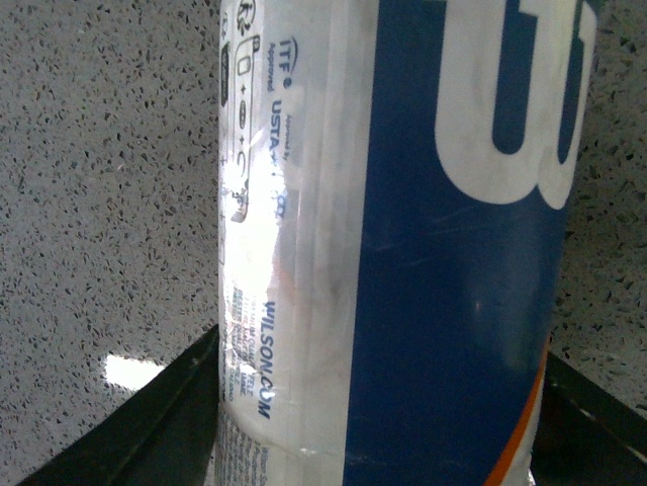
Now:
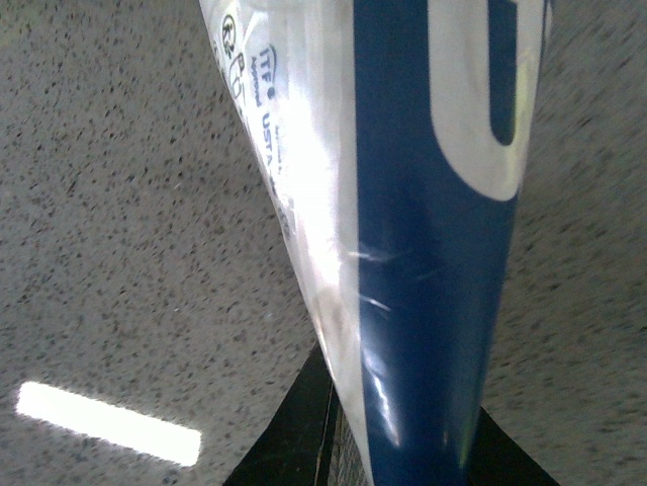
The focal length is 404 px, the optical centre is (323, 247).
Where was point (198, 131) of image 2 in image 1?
[131, 100]
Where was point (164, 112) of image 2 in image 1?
[93, 85]
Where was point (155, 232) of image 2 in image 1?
[107, 222]
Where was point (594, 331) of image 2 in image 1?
[624, 284]
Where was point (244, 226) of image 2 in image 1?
[194, 203]
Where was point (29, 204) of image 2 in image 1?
out of view
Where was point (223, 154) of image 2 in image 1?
[161, 123]
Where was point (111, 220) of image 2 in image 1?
[64, 213]
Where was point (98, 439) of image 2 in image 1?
hidden
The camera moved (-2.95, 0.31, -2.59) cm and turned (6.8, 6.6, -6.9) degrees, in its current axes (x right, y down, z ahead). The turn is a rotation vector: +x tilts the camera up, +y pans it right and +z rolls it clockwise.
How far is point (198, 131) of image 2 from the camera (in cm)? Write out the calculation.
In image 1: (131, 100)
Lens distortion: small
Corrected for the turn = (131, 100) rotated by (-6.8, -6.6, 6.9) degrees = (97, 120)
Disparity in x = 97 - 198 = -101 px
Pixels from centre = 97 - 323 = -226 px
Depth = (focal length × move right - pixels from centre × move ahead) / disparity = (404 × (-2.95) - (-226) × (-2.59)) / (-101) = (-1191.8 - 585.34) / (-101) = -1777.14 / (-101) = 17.6 cm
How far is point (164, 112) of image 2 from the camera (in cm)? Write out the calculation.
In image 1: (93, 85)
Lens distortion: small
Corrected for the turn = (93, 85) rotated by (-6.8, -6.6, 6.9) degrees = (59, 99)
Disparity in x = 59 - 164 = -105 px
Pixels from centre = 59 - 323 = -264 px
Depth = (focal length × move right - pixels from centre × move ahead) / disparity = (404 × (-2.95) - (-264) × (-2.59)) / (-105) = (-1191.8 - 683.76) / (-105) = -1875.56 / (-105) = 17.9 cm
